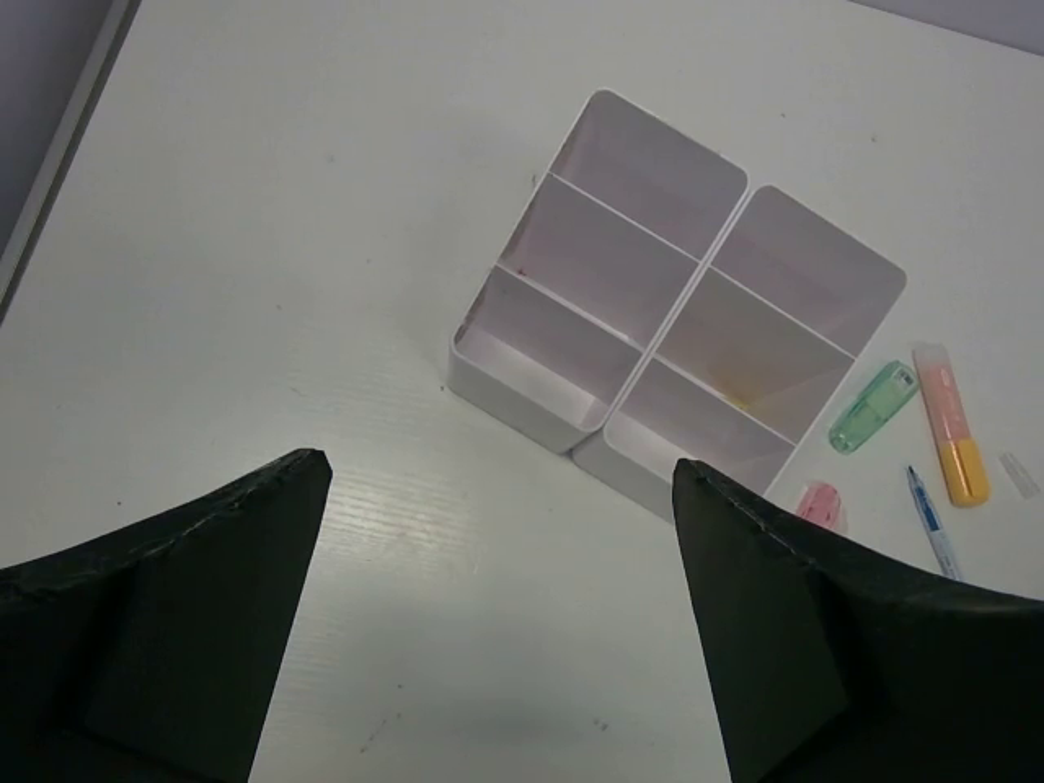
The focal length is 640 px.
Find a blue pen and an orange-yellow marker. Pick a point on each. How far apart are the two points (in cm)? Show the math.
Blue pen: pixel (937, 537), depth ~ 43.7 cm
Orange-yellow marker: pixel (958, 452), depth ~ 44.2 cm
Offset across the image ~ 6.1 cm
Depth offset = 44.2 - 43.7 = 0.5 cm
Total distance = sqrt(offset across the image**2 + depth offset**2) = sqrt(6.1**2 + 0.5**2) = 6.1 cm
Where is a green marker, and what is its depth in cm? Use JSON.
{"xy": [893, 387], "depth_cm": 45.1}
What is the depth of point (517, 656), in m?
0.37
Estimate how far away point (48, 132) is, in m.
0.43
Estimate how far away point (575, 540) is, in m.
0.40
